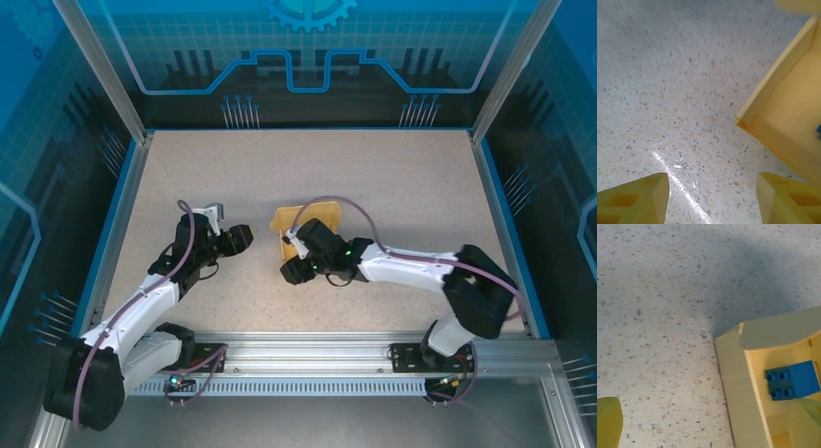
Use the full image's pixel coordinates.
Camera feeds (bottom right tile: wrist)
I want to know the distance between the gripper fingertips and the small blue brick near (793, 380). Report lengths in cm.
17.8cm.
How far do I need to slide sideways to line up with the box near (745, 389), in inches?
1.3in to the right.
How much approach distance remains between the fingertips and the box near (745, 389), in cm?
9.7cm.
